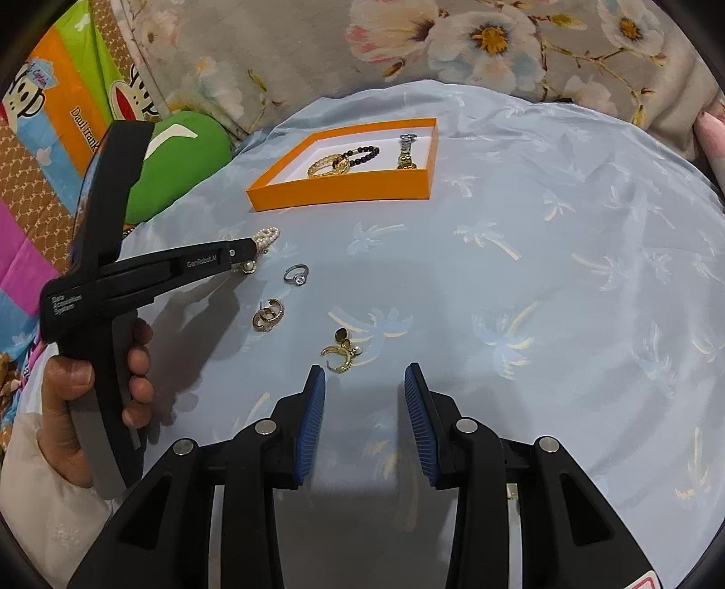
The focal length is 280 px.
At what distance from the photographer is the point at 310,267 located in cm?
21.1

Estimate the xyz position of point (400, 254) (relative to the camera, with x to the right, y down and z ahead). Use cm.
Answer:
(2.6, -3.6, 19.9)

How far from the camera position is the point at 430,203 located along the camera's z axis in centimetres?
23.8

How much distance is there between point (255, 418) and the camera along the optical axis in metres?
0.136

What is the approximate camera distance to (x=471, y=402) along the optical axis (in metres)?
0.120

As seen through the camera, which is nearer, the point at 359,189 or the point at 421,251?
the point at 421,251

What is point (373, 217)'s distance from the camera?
24.0 cm

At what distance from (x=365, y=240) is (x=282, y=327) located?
0.312 feet

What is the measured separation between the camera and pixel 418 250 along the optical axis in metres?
0.198

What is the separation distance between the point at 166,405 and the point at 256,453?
0.146 metres

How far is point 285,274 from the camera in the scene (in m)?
0.212

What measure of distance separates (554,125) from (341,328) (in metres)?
0.434

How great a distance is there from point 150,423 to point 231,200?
12.65 inches

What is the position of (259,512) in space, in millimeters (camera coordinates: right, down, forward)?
(-23, 45, 45)

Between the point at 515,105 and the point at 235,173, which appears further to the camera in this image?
the point at 235,173

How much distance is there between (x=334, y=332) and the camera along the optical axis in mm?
165

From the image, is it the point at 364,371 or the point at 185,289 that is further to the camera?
the point at 185,289

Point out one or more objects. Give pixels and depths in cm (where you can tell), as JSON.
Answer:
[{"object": "ring", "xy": [297, 274]}, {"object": "tray", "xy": [345, 193], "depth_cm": 26.3}]
